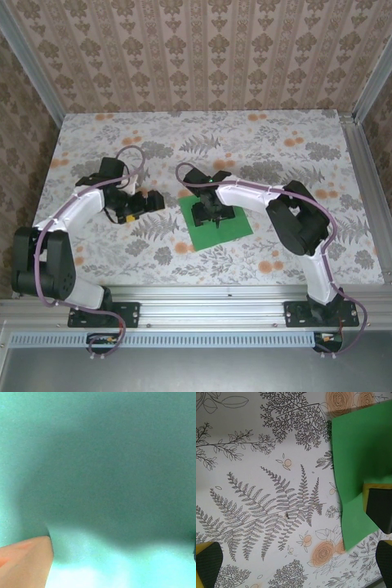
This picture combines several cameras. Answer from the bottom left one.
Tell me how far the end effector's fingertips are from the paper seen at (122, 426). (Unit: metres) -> 0.056
